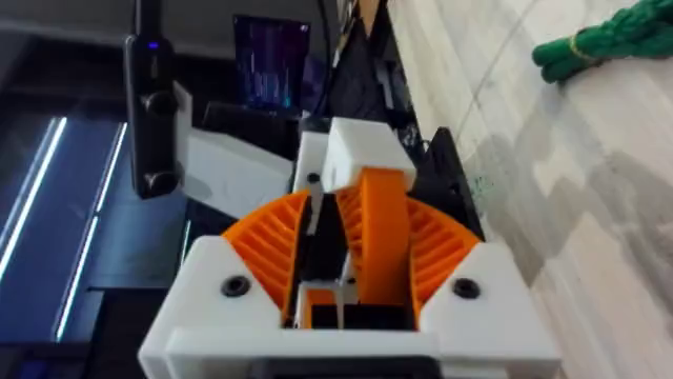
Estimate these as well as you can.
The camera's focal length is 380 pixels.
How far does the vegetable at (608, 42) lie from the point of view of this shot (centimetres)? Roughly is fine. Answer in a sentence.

The estimated depth of the vegetable at (608, 42) from the camera is 22 cm.

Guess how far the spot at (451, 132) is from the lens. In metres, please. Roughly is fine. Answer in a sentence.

The z-distance from the camera to the spot at (451, 132) is 0.46 m.

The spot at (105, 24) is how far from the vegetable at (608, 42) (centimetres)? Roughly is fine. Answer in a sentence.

The segment joining the vegetable at (608, 42) and the spot at (105, 24) has a length of 355 cm.

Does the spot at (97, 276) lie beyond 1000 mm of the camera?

yes

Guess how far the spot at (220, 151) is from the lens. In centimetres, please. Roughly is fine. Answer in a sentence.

The camera sees the spot at (220, 151) at a depth of 27 cm.

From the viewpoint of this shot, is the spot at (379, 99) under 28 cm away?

no

